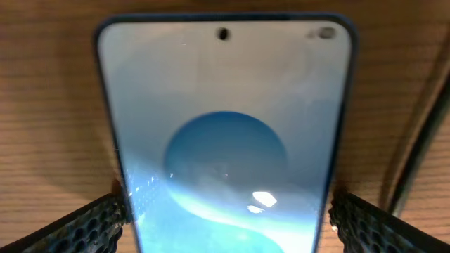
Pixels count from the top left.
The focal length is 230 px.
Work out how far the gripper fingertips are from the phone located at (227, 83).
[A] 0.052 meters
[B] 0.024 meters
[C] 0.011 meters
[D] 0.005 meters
[A]
